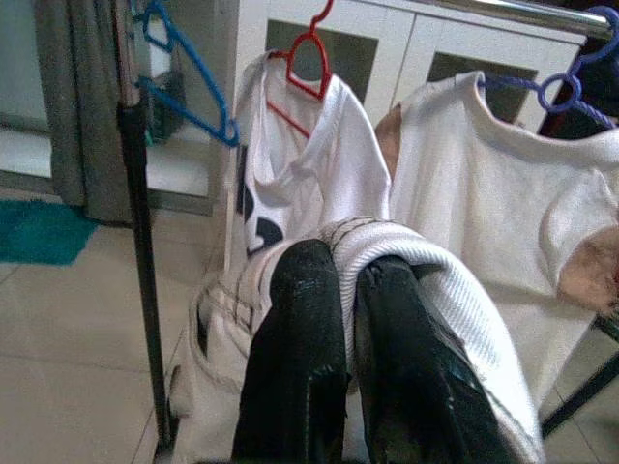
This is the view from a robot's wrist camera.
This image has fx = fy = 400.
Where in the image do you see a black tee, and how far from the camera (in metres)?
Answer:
I can't answer that: there isn't a black tee in the photo.
Can you tell me whether the point at (56, 67) or the point at (265, 212) is closer to the camera?
Answer:
Looks like the point at (265, 212).
What's the spatial distance between the can at (243, 227) and the point at (339, 186)? (in metres)
Answer:
I don't see any can in this image.
Tell me which of the point at (424, 15) and the point at (572, 145) sits nearer to the lens.
Answer:
It's the point at (572, 145).
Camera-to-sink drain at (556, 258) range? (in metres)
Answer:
I can't find the sink drain in this picture.
Which is nearer to us in this shot, the point at (164, 421) or the white tee at (502, 232)?
Answer:
The white tee at (502, 232) is the nearer one.
